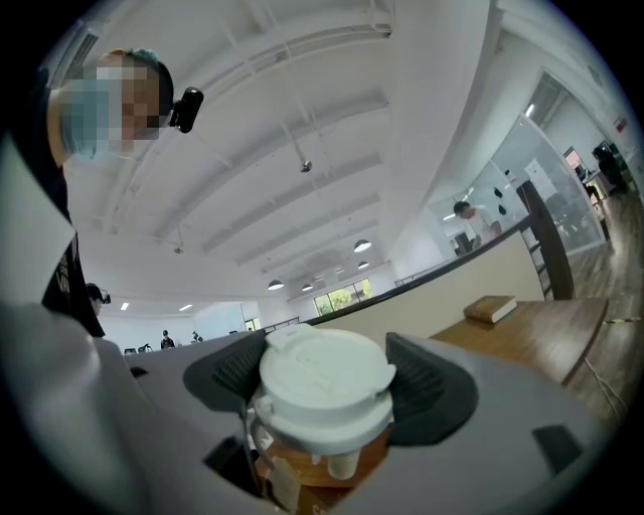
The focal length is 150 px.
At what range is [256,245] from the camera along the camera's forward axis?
4.487 meters

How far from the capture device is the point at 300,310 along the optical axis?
19.807ft

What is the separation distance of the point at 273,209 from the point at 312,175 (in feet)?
3.950

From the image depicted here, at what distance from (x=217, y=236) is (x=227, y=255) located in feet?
3.043

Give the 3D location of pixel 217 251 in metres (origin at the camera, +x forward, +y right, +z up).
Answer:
(3.977, -3.206, 0.196)

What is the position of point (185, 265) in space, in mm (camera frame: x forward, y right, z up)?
(3279, -3814, -179)

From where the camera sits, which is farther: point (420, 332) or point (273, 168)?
point (273, 168)

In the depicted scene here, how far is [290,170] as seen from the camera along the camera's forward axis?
2.728m

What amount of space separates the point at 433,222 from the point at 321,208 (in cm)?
282.5

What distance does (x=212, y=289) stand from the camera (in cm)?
396.1

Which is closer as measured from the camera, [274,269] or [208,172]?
[208,172]

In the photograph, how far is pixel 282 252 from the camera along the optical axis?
202.78 inches

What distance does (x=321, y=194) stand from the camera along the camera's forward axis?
358.3cm

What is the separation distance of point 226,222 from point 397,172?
4.146 m

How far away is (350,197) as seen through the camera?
13.084ft

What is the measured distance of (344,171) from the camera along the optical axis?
3.178 meters

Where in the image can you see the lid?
(325, 387)

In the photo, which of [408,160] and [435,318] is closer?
[435,318]
